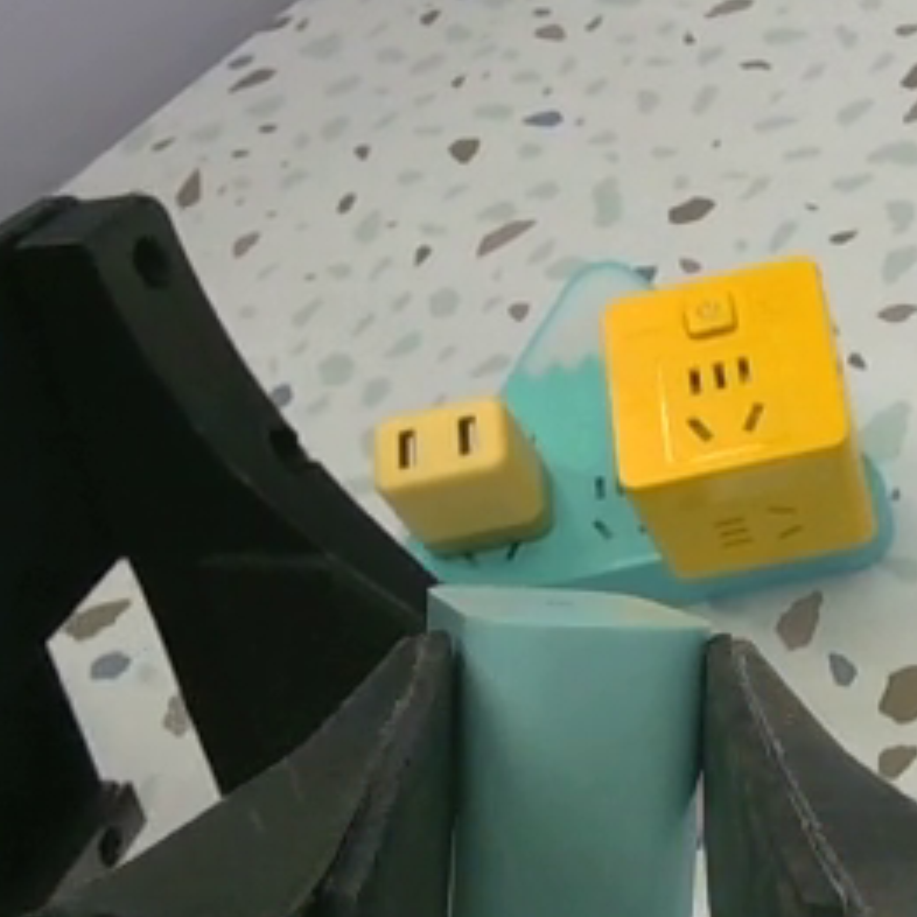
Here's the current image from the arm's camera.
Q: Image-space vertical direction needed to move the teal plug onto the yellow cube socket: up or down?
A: up
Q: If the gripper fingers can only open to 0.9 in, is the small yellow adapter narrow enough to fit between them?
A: no
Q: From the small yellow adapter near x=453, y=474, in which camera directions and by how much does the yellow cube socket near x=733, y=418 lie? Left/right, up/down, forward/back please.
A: right 2.9 in, then up 0.5 in, then back 1.4 in
